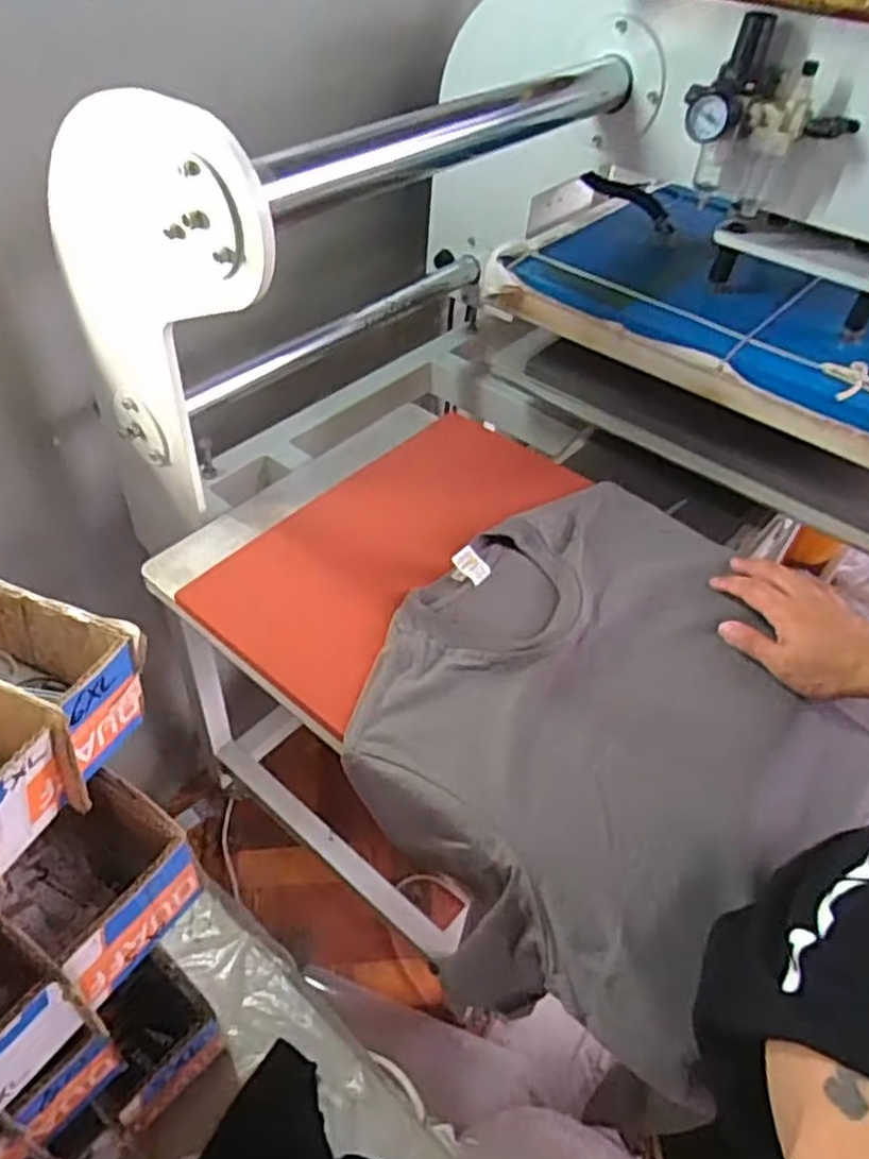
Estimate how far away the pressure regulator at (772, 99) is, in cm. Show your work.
Edge pixels: (697, 161), (821, 67)
Real size ≈ 14.6 cm
Apparent size = √((821 - 697)² + (161 - 67)²) = 156 px
Focal length ≈ 750 px
Distance from the camera = focal length · real size / apparent size = 750 · 14.6 / 156 = 70.2 cm
